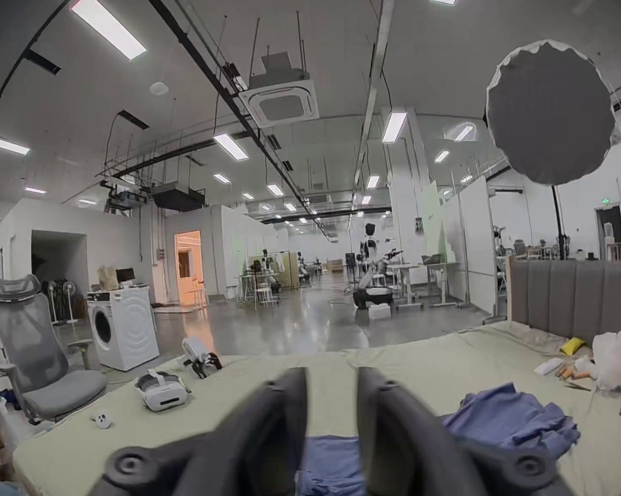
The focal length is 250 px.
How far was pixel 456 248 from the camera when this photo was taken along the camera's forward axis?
3617 mm

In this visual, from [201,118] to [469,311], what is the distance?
24.560 feet

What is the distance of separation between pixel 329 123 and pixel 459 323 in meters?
6.407

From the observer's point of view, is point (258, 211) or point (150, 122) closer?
point (150, 122)

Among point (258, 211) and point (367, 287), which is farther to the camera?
point (258, 211)

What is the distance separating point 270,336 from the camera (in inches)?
131.91

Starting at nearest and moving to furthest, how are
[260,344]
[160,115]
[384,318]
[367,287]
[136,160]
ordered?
[260,344]
[384,318]
[367,287]
[160,115]
[136,160]

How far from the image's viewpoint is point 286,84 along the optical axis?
2.864m

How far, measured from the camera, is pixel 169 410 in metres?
0.649

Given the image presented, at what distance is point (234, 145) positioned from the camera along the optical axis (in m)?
4.629

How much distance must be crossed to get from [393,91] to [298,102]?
368.0 cm

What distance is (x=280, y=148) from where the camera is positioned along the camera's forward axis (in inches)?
313.61

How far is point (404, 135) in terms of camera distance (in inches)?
245.98

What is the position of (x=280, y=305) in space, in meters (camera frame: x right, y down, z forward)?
(-0.732, 1.387, 5.793)

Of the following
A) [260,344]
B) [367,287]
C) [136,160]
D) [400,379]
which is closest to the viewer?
[400,379]

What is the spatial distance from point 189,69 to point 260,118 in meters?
2.614

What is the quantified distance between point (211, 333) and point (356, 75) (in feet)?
20.398

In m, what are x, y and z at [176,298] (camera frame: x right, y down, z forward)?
(-4.183, 1.503, 6.814)

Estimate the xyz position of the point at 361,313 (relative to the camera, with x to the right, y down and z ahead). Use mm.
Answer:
(872, 1126, 4047)

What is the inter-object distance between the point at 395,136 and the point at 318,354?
4.906 meters

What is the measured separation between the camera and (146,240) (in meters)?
6.707

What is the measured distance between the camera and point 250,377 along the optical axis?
3.086ft

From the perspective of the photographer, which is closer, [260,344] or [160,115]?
[260,344]
